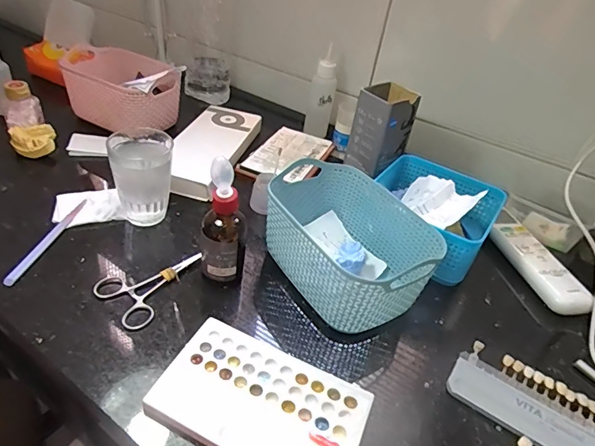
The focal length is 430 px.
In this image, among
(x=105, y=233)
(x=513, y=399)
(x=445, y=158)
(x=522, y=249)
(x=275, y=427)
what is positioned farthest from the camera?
(x=445, y=158)

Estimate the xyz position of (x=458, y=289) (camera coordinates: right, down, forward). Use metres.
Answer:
(0.169, 0.071, 0.475)

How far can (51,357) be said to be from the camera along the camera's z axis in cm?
34.1

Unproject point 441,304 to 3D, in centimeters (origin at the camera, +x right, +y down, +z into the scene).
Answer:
(14.6, 8.3, 45.4)

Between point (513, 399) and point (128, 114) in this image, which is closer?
point (513, 399)

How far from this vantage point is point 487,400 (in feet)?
1.207

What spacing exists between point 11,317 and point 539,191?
0.682m

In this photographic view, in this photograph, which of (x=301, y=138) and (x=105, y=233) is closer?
(x=105, y=233)

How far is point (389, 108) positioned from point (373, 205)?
12.2 centimetres

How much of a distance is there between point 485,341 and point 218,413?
0.260 metres

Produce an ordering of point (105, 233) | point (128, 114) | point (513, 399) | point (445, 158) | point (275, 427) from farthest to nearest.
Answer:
point (445, 158), point (128, 114), point (105, 233), point (513, 399), point (275, 427)

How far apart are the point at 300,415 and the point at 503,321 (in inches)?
9.54

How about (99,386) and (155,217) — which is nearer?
(99,386)

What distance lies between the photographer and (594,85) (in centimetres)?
86.1

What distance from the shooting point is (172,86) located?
0.624m

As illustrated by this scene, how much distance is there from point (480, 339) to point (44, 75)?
1.082 metres

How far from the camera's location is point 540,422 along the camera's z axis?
0.357 meters

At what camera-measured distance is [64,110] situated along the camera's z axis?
0.677m

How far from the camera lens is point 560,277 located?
0.490 metres

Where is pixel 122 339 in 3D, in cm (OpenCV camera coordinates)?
(-15.2, 10.1, 35.9)

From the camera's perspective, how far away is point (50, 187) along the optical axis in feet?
1.729

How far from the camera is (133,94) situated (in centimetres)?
58.5

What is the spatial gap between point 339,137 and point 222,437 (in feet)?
1.645
